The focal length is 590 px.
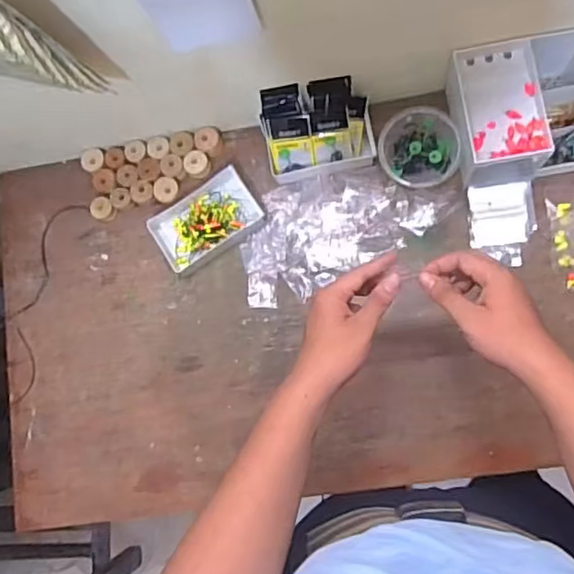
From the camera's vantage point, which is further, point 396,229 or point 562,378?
point 396,229

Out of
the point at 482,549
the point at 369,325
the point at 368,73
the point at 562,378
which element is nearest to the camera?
the point at 482,549

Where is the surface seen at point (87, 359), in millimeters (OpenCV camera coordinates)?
(-269, 97, 816)

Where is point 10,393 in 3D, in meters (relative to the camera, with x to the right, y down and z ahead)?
(-0.375, 0.144, 0.822)

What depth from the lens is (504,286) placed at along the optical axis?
53.2 centimetres

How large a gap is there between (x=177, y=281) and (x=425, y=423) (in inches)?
14.74

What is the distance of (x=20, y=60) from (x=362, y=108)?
40.3 cm

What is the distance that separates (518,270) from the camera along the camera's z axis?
74.3 centimetres

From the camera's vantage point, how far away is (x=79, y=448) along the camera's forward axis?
2.642 ft

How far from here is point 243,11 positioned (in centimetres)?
53.1

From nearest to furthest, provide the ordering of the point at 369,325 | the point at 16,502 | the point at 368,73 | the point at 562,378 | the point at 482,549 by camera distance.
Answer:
1. the point at 482,549
2. the point at 562,378
3. the point at 369,325
4. the point at 368,73
5. the point at 16,502

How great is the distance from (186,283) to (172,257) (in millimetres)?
39

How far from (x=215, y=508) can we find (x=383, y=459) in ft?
1.014

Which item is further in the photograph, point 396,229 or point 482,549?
point 396,229

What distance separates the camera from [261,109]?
0.747m

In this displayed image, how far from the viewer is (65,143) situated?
81.8cm

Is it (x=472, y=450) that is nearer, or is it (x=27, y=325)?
(x=472, y=450)

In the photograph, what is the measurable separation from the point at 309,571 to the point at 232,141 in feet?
1.833

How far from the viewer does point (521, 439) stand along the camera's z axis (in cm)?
72.5

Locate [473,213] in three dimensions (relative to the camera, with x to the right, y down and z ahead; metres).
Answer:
(0.238, -0.095, 0.745)

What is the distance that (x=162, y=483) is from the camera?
2.564 feet

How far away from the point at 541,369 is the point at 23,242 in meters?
0.693

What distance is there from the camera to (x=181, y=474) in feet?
2.569
